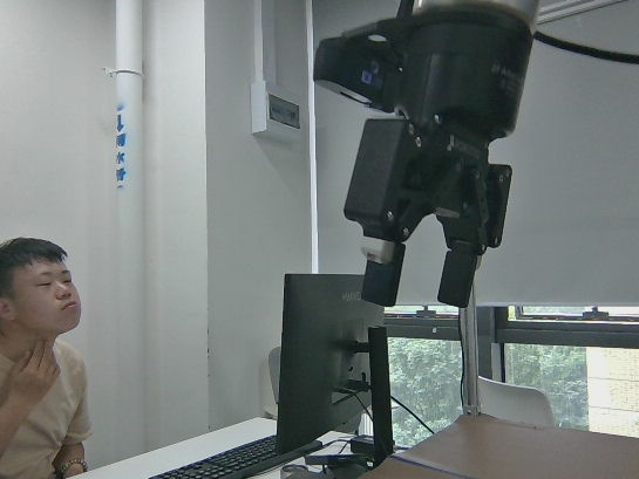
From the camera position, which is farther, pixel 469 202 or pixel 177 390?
pixel 177 390

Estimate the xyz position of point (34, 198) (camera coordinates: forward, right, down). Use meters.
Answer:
(2.368, -1.248, -0.180)

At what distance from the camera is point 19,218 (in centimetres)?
230.7

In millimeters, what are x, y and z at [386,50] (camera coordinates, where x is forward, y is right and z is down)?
(376, 45, -128)

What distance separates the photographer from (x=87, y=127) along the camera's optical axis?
2593 millimetres

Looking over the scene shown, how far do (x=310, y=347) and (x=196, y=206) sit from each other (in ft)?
4.820

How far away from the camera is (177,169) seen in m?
2.406

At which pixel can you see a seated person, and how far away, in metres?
(15, 370), 1.275 metres

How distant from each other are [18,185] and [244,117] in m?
1.029

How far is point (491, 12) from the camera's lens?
310 millimetres

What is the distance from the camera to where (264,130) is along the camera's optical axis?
8.603 feet

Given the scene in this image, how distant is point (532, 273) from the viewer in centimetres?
244.6

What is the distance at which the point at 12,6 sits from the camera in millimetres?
2338

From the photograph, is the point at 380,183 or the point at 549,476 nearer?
the point at 380,183

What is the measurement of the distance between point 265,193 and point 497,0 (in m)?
2.387

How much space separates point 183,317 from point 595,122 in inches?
76.58

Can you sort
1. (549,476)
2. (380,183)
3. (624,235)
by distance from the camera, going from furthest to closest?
1. (624,235)
2. (549,476)
3. (380,183)

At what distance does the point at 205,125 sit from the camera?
2.340 metres
